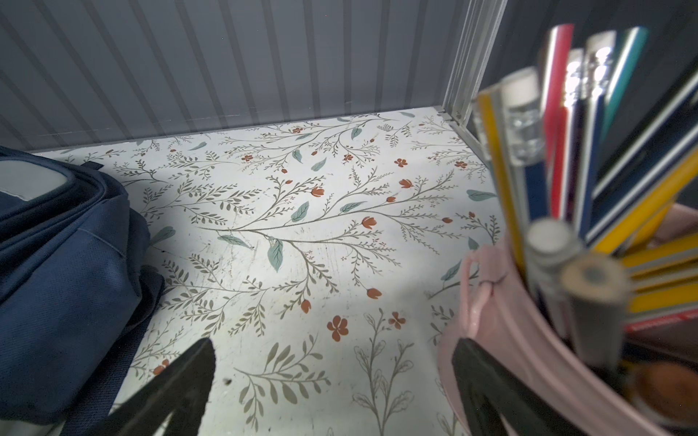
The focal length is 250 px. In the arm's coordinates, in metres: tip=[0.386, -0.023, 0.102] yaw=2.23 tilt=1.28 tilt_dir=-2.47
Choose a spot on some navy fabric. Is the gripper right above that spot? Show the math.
Navy fabric: at (73, 237)
Where the gripper would land: (339, 405)
Offset right in the picture ≈ -0.174 m
Offset up in the picture ≈ 0.074 m
Picture right, in the arm's axes = (cos(yaw), sin(yaw)) = (cos(2.23), sin(2.23)) = (-0.612, 0.790)
Picture up, in the arm's axes = (-sin(yaw), cos(yaw)) = (-0.790, -0.612)
Move = offset right × picture right + offset up × picture up = -0.174 × (-0.612, 0.790) + 0.074 × (-0.790, -0.612) = (0.048, -0.183) m
Target = tip + move = (0.386, -0.023) + (0.048, -0.183) = (0.434, -0.206) m
Length of the move = √(0.048² + (-0.183)²) = 0.189 m
Lined up (within 0.02 m)? 0.189 ≥ 0.02, so no
